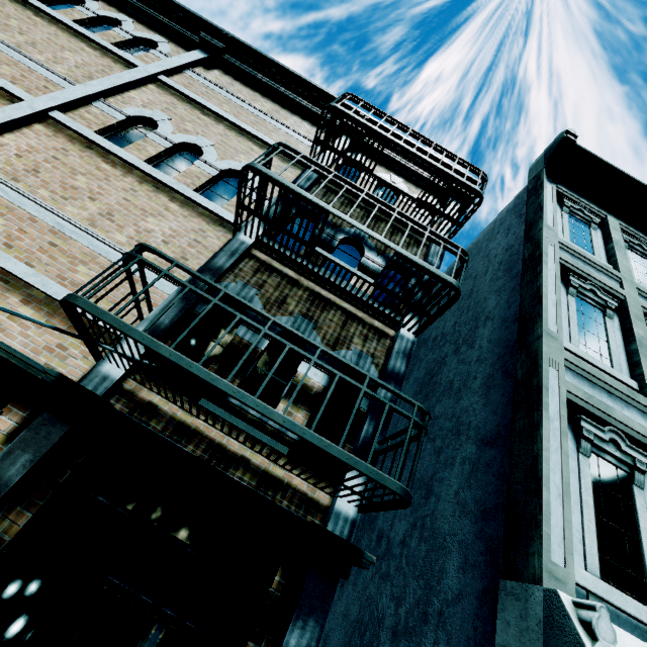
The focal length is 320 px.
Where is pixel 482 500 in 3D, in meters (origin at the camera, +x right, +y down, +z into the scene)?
(2.01, 2.24, 4.08)

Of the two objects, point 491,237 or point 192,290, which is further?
point 491,237

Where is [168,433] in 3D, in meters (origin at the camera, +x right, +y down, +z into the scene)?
(-1.68, 1.19, 3.51)

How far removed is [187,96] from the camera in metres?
6.80

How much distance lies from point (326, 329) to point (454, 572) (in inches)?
135

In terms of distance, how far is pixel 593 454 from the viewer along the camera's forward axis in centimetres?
402

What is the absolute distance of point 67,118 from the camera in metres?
5.35

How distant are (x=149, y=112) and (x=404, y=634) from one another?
30.5ft

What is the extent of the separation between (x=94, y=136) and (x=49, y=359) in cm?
398

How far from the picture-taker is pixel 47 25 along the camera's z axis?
21.8 ft

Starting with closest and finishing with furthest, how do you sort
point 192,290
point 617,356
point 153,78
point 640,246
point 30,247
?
point 192,290, point 30,247, point 617,356, point 153,78, point 640,246

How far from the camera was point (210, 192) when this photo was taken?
5.85m

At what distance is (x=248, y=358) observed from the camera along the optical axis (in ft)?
13.9

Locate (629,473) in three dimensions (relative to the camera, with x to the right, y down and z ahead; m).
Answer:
(3.80, 1.86, 4.02)

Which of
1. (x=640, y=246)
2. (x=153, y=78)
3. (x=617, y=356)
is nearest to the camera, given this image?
(x=617, y=356)

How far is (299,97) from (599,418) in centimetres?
915

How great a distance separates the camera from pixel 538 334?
4723 millimetres

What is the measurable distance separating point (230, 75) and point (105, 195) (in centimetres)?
522

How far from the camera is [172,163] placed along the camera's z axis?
19.5 feet

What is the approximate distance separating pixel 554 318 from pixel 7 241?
759 cm

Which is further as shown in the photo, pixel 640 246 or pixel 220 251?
pixel 640 246

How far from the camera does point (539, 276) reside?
5543 mm

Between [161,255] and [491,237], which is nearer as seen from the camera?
[161,255]
